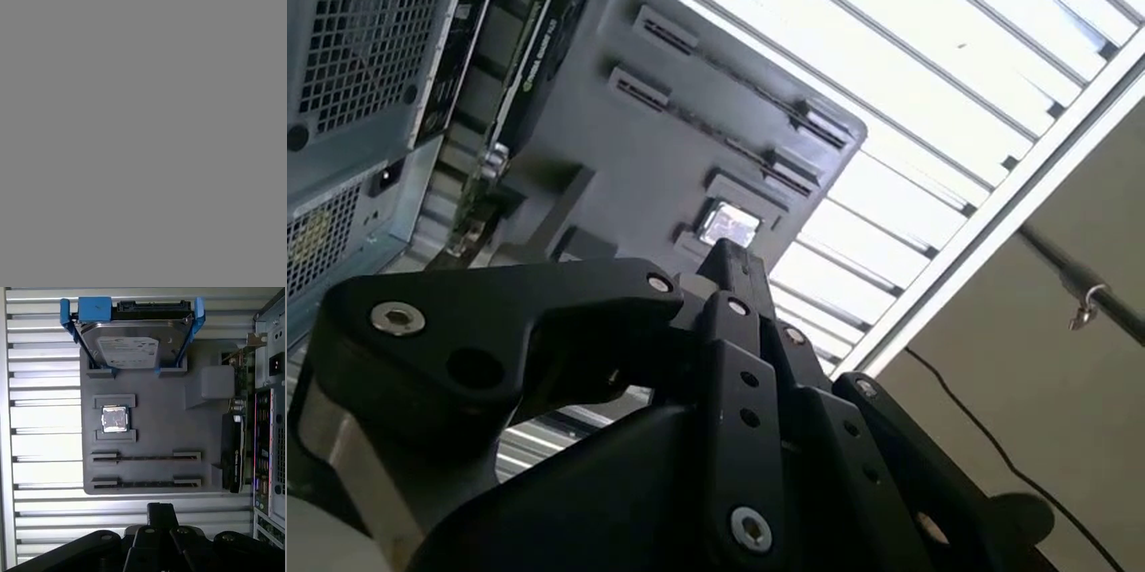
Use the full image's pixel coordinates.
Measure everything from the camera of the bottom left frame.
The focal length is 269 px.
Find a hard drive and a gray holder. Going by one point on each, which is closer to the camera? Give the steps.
Hard drive: pixel (127, 347), depth ≈ 27.1 cm
Gray holder: pixel (154, 422), depth ≈ 36.5 cm
Depths: 27.1 < 36.5
Answer: hard drive
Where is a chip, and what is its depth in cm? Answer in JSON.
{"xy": [114, 419], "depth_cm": 35.3}
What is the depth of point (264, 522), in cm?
33.9
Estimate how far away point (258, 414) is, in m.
0.35
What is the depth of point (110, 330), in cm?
22.7
